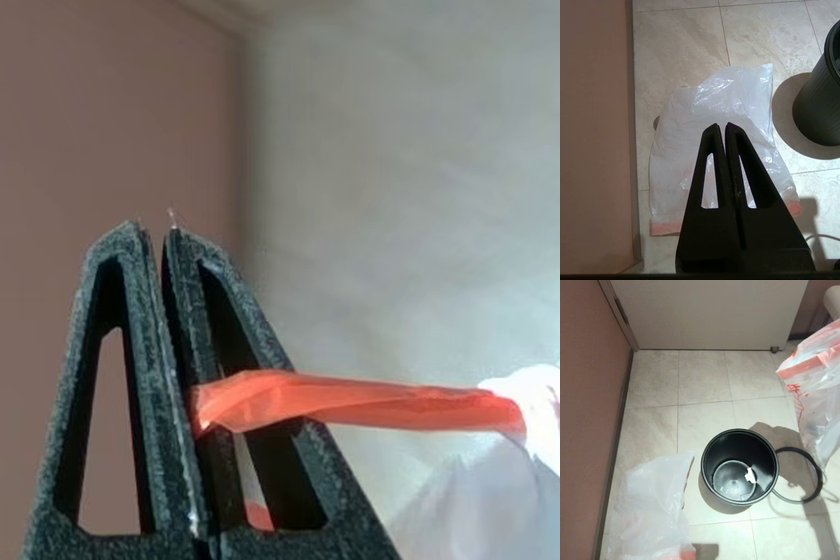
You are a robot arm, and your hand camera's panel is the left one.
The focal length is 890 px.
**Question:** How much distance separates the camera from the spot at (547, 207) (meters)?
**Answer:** about 1.030 meters

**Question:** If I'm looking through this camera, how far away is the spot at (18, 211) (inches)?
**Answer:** about 40.8 inches

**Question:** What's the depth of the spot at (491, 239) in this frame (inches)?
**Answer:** about 41.9 inches

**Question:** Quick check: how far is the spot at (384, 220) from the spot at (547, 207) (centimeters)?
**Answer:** about 20.5 centimeters

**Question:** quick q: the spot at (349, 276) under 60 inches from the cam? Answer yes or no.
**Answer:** yes

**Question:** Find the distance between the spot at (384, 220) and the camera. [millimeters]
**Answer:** about 1166 millimeters

